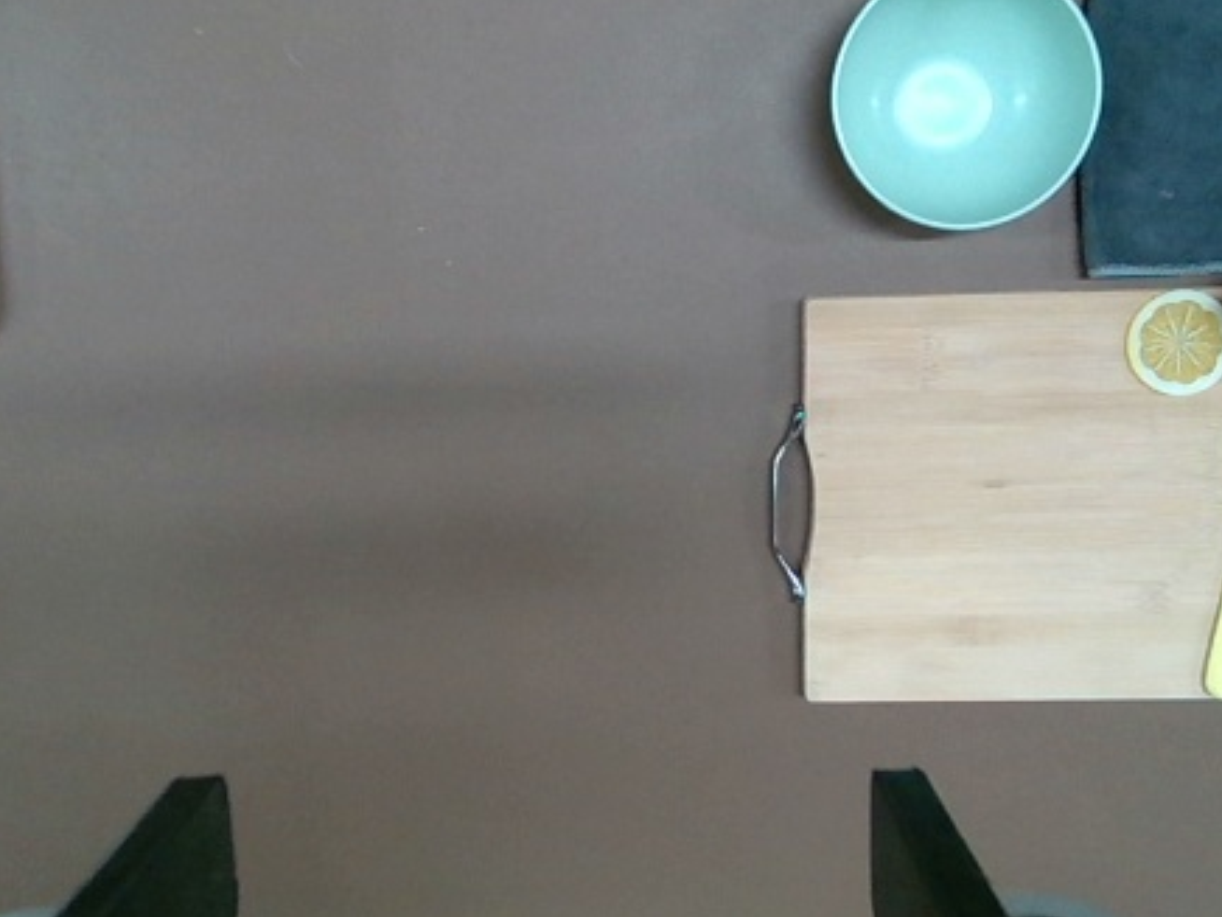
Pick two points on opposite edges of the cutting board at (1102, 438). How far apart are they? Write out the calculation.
True size ≈ 23.7 cm
Endpoints: (1102, 290), (1102, 696)
Size in pixels = 696 − 290 = 406 px
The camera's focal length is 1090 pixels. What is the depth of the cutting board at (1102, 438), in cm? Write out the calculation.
Distance = focal length × true size / size in pixels = 1090 × 23.7 / 406 = 63.6 cm
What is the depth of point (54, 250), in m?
0.623
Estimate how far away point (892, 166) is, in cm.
58.2
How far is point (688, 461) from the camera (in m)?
0.625
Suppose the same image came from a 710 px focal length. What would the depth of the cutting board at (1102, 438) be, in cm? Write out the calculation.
Distance = focal length × true size / size in pixels = 710 × 23.7 / 406 = 41.4 cm
